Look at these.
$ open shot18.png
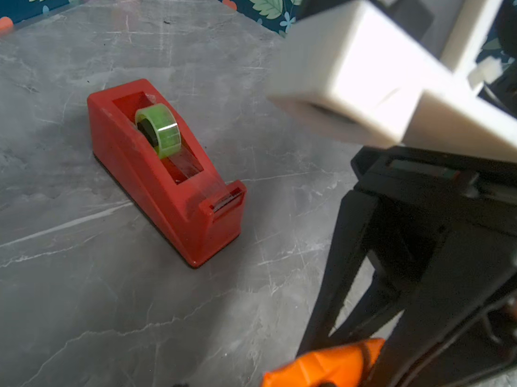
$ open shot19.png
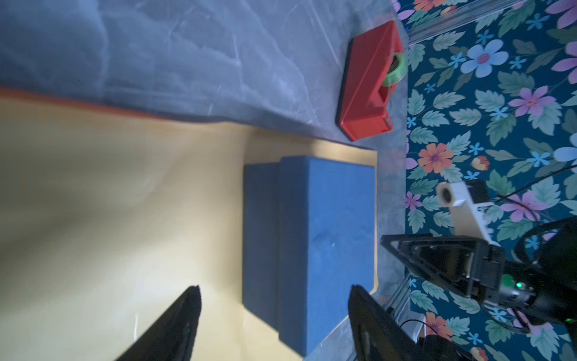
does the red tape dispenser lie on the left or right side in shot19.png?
right
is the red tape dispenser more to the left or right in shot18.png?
left
